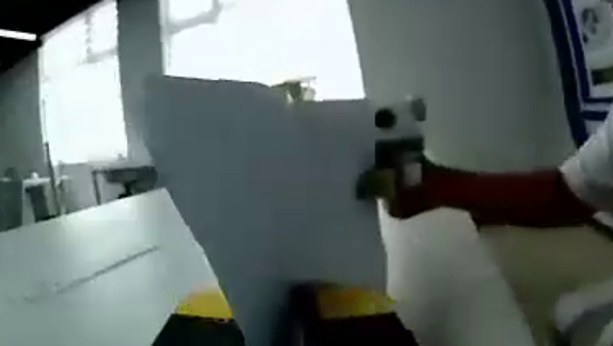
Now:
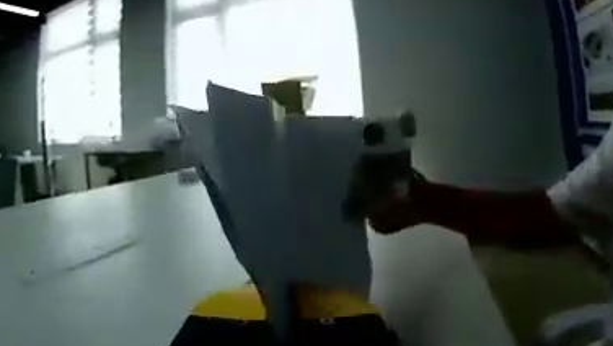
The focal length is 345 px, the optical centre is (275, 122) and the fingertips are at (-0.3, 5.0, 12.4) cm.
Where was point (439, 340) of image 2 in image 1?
[457, 331]
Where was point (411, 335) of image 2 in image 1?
[428, 327]
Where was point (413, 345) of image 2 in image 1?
[430, 337]
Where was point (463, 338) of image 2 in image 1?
[482, 327]
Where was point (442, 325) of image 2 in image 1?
[460, 315]
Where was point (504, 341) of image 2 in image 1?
[523, 328]
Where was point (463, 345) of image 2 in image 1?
[482, 334]
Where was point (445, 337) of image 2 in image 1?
[463, 327]
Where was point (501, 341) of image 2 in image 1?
[520, 328]
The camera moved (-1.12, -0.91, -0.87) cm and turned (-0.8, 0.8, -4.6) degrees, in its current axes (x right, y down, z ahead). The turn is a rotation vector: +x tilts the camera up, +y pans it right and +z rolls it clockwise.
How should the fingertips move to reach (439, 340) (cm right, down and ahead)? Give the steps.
Same point in image 1: (457, 331)
Lens distortion: too large to triangulate
Depth ≈ 23.9 cm
Right of the camera ≈ 14.9 cm
Down from the camera ≈ 19.7 cm
Offset = (right, down, depth) - fingertips = (14.9, 19.7, 23.9) - (-0.3, 5.0, 12.4) = (15.2, 14.7, 11.5) cm
Between the fingers? no
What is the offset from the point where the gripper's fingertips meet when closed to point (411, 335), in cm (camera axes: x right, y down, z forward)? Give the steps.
Same point in image 1: (428, 327)
Lens distortion: too large to triangulate
Depth ≈ 25.7 cm
Right of the camera ≈ 12.7 cm
Down from the camera ≈ 19.8 cm
Offset = (right, down, depth) - fingertips = (12.7, 19.8, 25.7) - (-0.3, 5.0, 12.4) = (13.0, 14.8, 13.3) cm
Between the fingers? no
